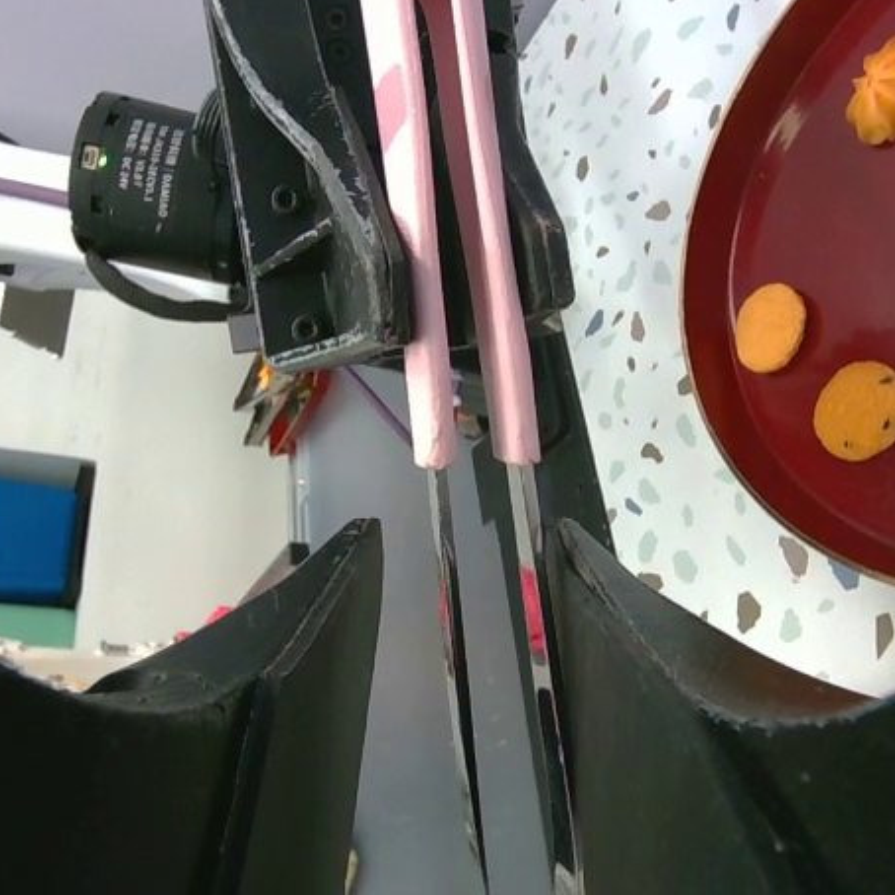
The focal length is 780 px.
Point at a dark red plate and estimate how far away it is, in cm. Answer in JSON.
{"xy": [750, 186], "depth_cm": 40.5}
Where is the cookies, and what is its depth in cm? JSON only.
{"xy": [856, 407], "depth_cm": 32.6}
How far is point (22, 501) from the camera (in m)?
2.131
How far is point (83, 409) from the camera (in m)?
2.276
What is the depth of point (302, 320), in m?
0.175
